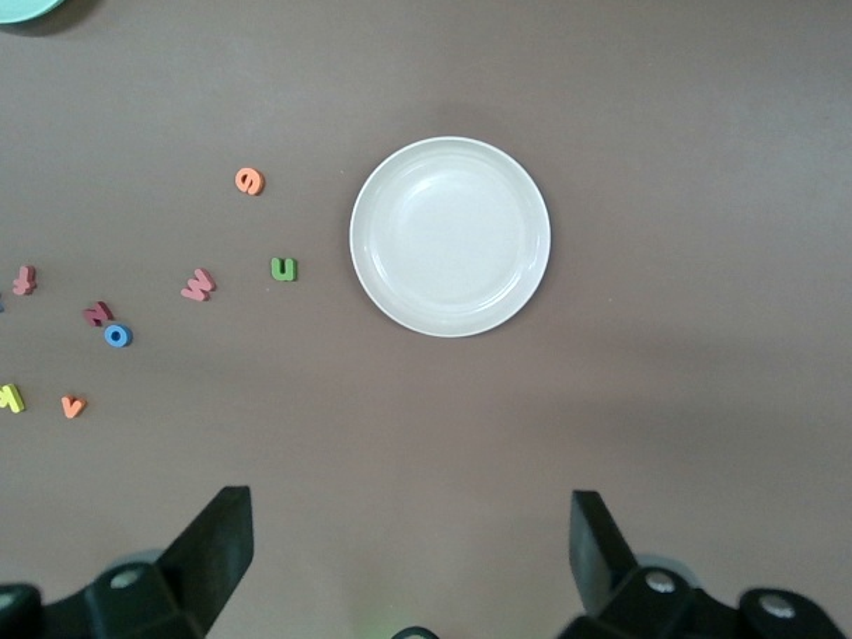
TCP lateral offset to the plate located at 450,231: 1.3 centimeters to the right
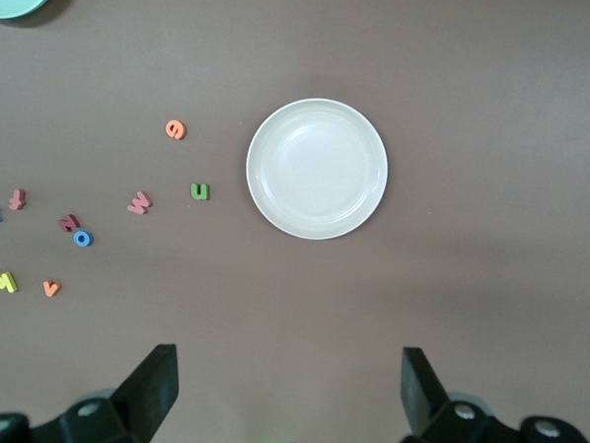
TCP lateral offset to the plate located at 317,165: 1.3 centimeters to the right
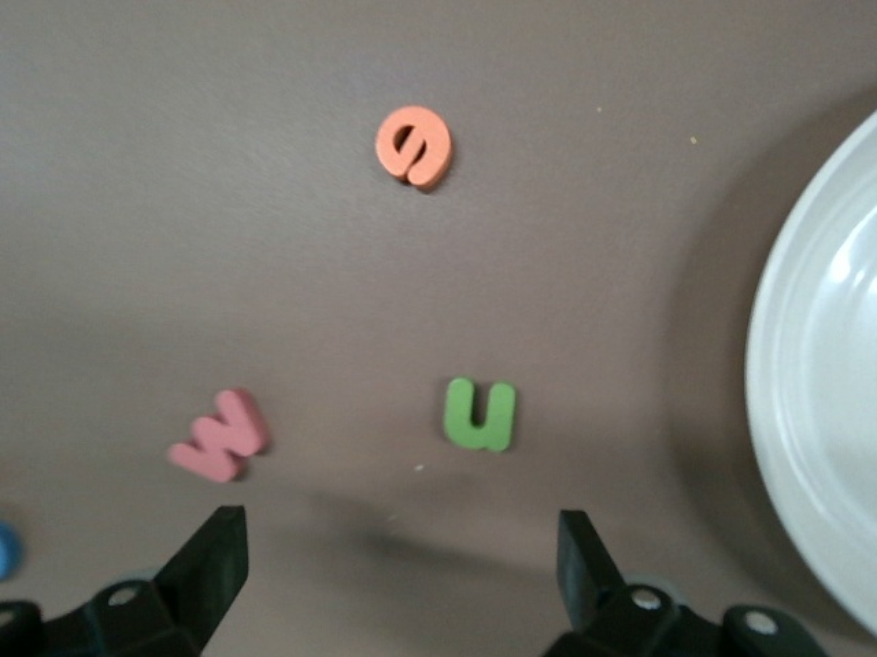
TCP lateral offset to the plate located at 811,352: 12.8 centimeters to the right
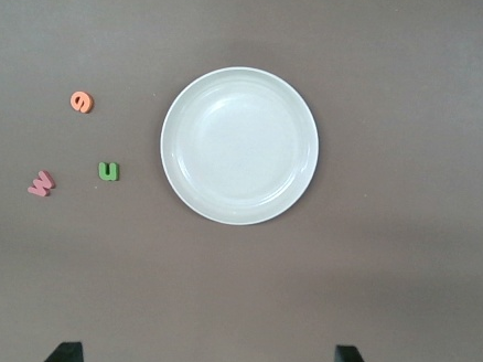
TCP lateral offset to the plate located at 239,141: 1.3 centimeters to the right
